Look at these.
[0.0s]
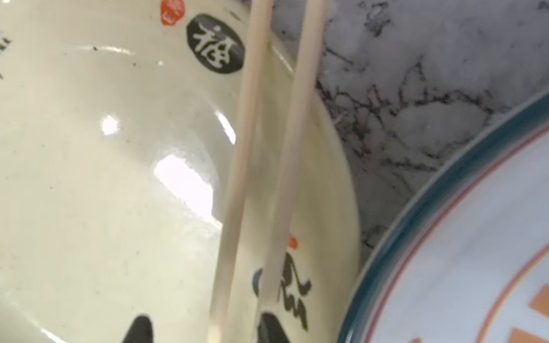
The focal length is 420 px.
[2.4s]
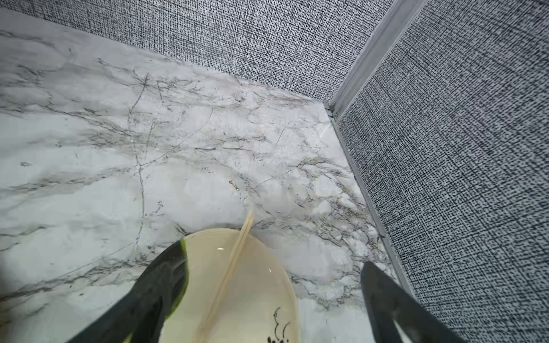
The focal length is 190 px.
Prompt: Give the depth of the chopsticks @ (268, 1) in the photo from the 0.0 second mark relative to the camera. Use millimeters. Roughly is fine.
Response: Around 106 millimeters.

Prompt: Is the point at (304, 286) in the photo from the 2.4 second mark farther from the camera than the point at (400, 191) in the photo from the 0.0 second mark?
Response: Yes.

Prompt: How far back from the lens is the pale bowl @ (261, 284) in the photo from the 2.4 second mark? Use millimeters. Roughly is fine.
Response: Around 198 millimeters.

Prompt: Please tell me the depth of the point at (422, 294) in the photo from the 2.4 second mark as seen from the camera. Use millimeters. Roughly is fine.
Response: Around 304 millimeters.

